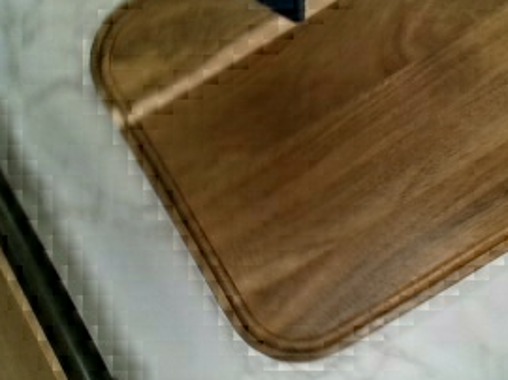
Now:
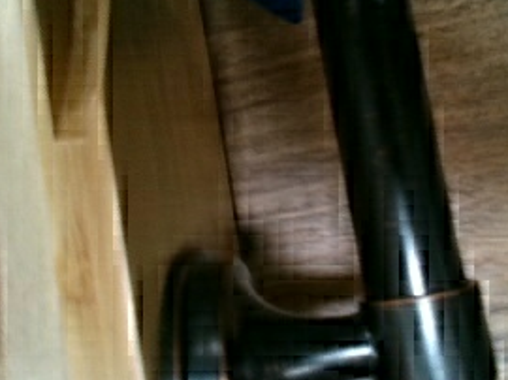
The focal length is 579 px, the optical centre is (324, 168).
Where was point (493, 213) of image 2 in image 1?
[440, 161]
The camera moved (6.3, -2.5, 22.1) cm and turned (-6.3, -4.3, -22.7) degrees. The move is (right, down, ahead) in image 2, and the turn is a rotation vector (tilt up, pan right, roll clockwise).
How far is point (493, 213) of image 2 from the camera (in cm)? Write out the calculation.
Match in image 1: (440, 161)
Lens distortion: small
With the camera's turn undone = (440, 161) rotated by (6.3, 4.3, 22.7) degrees = (491, 153)
Disparity in y = 153 - 213 = -60 px
Pixels from centre = 153 - 168 = -15 px
Depth = (focal length × move down - pixels from centre × move ahead) / disparity = (579 × (-2.5) - (-15) × 22.1) / (-60) = (-1447.5 - (-331.5)) / (-60) = -1116 / (-60) = 18.6 cm
